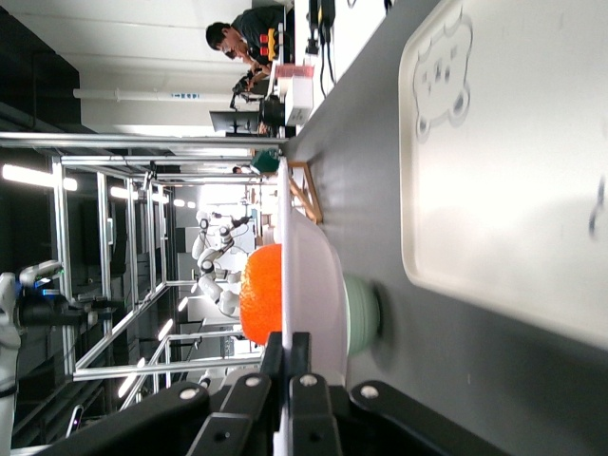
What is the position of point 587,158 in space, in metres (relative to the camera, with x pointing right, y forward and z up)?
(0.160, 0.208, 0.041)

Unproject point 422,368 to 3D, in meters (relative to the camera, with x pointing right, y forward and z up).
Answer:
(0.130, 0.414, -0.157)

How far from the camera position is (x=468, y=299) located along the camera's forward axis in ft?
1.065

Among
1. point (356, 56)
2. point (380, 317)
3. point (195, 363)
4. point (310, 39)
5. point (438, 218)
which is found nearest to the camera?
point (438, 218)

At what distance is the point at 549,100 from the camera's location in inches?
9.18

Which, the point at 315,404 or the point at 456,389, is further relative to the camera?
the point at 456,389

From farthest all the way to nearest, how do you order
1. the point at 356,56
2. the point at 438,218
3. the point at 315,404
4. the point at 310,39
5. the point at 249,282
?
the point at 310,39 > the point at 356,56 > the point at 438,218 > the point at 249,282 > the point at 315,404

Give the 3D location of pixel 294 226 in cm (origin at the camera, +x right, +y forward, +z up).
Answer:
(-0.7, 18.9, 0.1)

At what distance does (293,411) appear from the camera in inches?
3.82

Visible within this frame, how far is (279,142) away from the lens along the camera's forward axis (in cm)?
147.5

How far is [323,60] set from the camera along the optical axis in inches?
36.58

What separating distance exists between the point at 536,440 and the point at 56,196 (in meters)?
2.200

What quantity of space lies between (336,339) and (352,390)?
2.58 inches

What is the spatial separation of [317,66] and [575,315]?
95.8 cm

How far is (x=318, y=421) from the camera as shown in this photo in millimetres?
91

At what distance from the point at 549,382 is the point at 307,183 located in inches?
35.16

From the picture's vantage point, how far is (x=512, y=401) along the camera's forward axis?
10.71 inches

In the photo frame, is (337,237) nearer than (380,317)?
No

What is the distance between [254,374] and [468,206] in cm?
26.5

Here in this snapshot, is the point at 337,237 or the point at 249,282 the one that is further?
the point at 337,237

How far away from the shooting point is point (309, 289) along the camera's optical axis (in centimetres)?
17.9

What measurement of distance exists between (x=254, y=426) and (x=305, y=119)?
117.6cm

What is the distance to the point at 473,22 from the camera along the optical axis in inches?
12.26
